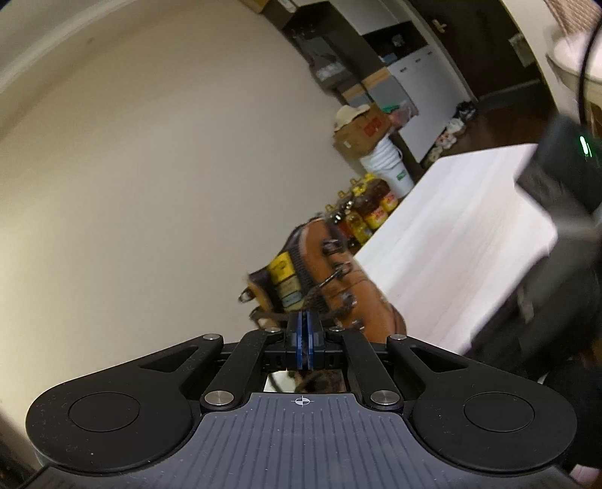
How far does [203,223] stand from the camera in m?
1.854

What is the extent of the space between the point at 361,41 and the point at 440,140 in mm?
1163

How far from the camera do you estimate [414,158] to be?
7.172 ft

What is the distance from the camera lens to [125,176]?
159.2cm

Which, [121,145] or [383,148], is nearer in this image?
[121,145]

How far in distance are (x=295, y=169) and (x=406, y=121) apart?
1.054m

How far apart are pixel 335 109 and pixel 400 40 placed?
1415 mm

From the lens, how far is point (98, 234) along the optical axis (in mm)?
1522

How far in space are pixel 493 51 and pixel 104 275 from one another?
4080 mm

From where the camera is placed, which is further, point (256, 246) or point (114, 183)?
point (256, 246)

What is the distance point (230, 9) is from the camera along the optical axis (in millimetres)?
1790

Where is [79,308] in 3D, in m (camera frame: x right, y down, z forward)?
(-1.492, 0.423, 1.453)

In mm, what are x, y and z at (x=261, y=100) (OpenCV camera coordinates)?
(-301, -1118, 1976)

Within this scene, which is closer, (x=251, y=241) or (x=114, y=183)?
(x=114, y=183)

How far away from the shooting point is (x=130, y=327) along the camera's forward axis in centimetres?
163.1

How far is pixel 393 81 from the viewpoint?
2.064m

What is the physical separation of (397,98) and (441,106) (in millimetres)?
578

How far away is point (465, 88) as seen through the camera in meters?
2.496

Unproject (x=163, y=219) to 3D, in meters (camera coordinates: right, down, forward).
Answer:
(-0.912, -0.173, 1.728)

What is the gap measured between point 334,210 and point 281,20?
175.1cm

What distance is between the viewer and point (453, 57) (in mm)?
2350
